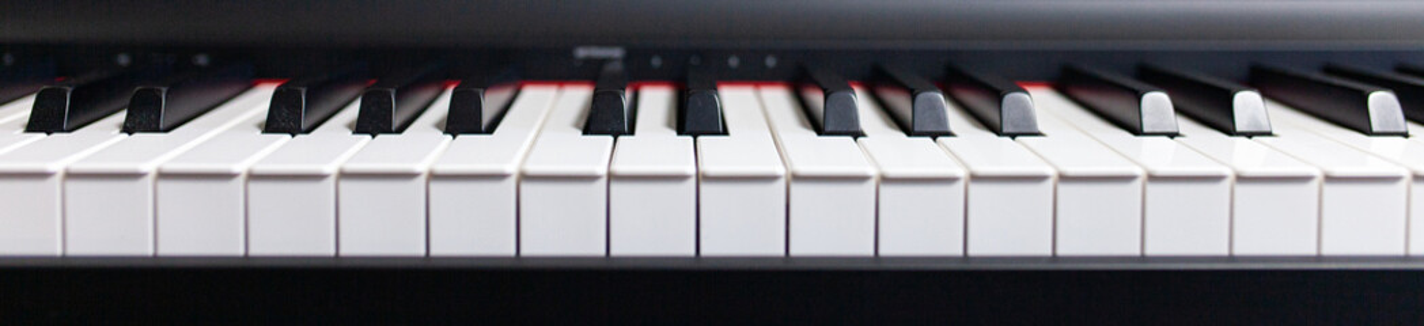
[request] Tell me whether the white key seen at (131, 181) is closer to the camera than the black key seen at (1333, 98). Yes or no?
[reply] Yes
[request] Depth to the spot at (40, 50), please. Reply in plain English.
[reply] Seen from the camera, the spot at (40, 50) lies at a depth of 69.0 centimeters.
[request] If I'm looking through this camera, how far away is the spot at (701, 212)? Reply in plain English.
[reply] Judging by eye, the spot at (701, 212) is 50.5 centimeters from the camera.
[request] Does the spot at (1162, 219) or the spot at (1038, 60) sit farther from the camera? Reply in plain English.
[reply] As for the spot at (1162, 219) and the spot at (1038, 60), the farther away is the spot at (1038, 60).
[request] Tell me the distance between the black key seen at (1333, 98) and the spot at (40, 50). Reply in plain English.
[reply] Between the black key seen at (1333, 98) and the spot at (40, 50), the distance is 47.7 centimeters.
[request] How far is the spot at (701, 212) from the white key seen at (131, 181)? Reply in plain English.
[reply] The real-world distance between the spot at (701, 212) and the white key seen at (131, 181) is approximately 16.0 centimeters.
